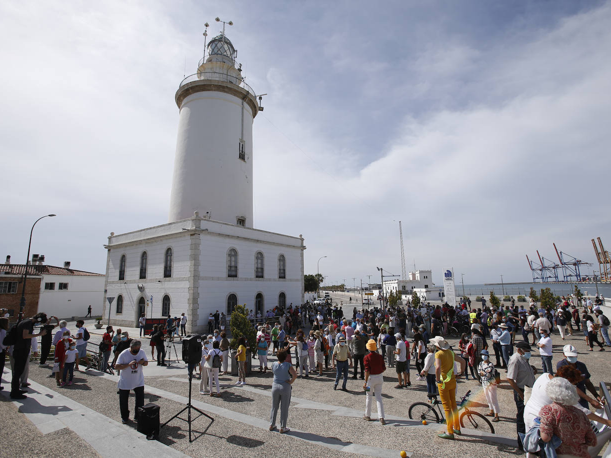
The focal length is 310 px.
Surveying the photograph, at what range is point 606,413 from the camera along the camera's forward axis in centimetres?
408

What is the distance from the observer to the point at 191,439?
5432 millimetres

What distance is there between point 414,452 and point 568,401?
8.57 ft

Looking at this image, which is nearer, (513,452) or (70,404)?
(513,452)

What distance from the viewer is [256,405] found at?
297 inches

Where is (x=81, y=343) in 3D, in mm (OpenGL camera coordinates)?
(-7790, -3993, -11050)

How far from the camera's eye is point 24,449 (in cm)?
483

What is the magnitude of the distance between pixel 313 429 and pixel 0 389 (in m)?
7.41

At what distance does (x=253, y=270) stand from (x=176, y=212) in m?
8.01

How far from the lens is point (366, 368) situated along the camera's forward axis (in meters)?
6.48

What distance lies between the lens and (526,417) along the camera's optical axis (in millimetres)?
3970

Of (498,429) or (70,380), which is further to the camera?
(70,380)

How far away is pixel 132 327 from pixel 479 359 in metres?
23.1

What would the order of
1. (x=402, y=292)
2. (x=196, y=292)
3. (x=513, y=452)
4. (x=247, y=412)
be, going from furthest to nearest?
(x=402, y=292) > (x=196, y=292) > (x=247, y=412) > (x=513, y=452)

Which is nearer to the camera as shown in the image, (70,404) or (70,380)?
(70,404)

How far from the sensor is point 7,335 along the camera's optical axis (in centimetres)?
715

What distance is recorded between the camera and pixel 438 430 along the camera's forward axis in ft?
18.9

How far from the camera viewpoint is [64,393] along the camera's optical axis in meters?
7.83

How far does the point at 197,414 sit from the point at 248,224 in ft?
70.6

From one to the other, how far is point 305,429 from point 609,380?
8953mm

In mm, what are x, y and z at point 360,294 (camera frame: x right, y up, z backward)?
(13457, -16310, -77145)

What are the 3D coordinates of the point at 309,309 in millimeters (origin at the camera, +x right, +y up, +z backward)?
(298, -6891, -26633)

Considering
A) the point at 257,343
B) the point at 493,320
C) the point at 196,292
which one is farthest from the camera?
the point at 196,292
